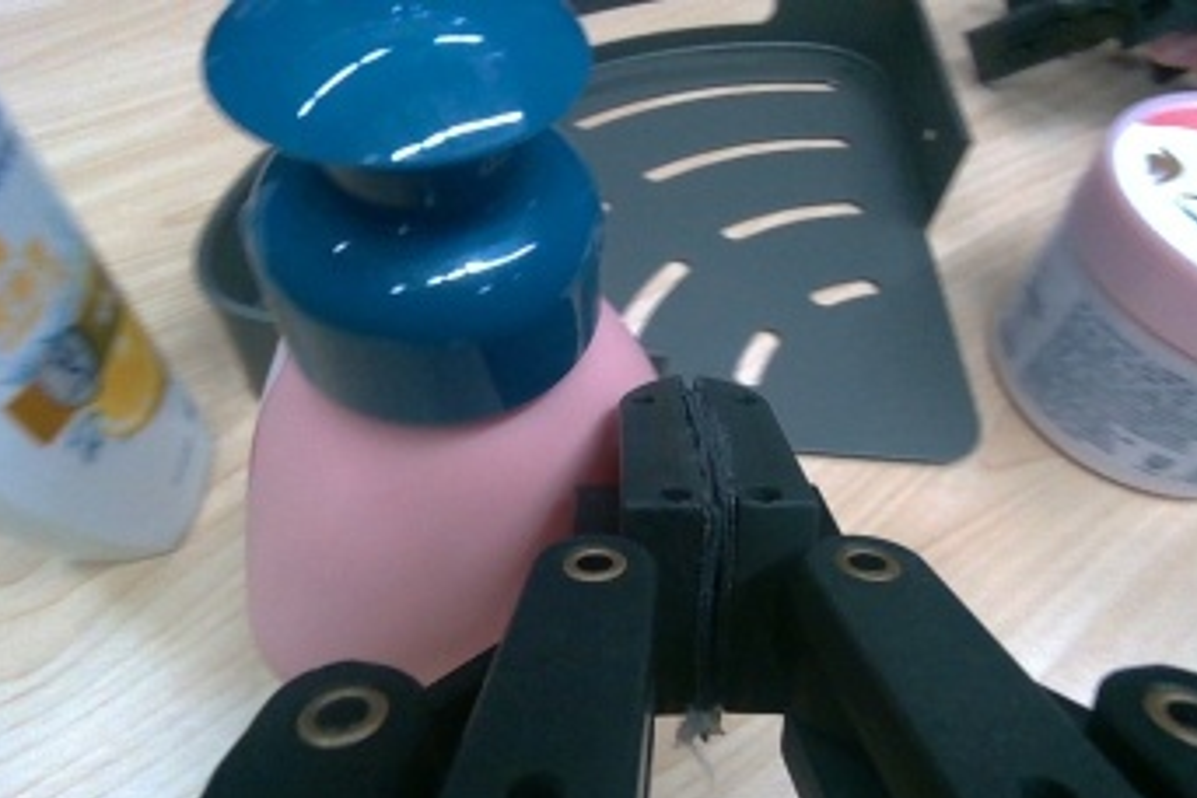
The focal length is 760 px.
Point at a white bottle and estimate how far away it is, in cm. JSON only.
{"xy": [36, 414], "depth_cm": 14.0}
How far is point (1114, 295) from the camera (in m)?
0.19
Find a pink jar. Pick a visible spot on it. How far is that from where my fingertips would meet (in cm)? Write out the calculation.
Where the fingertips would meet: at (681, 471), depth ≈ 11.4 cm
Pink jar: at (1174, 341), depth ≈ 18.5 cm
Forward = object depth − fingertip depth = 18.5 − 11.4 = 7.1 cm
Right of the fingertips ≈ 12.8 cm
Down from the fingertips ≈ -2.7 cm
Straight-line distance = √(forward² + right² + down²) = √(7.1² + 12.8² + (-2.7)²) = 14.9 cm
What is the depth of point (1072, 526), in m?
0.21
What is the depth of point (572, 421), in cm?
10.4
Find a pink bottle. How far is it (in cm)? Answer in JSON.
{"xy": [460, 369], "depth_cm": 8.3}
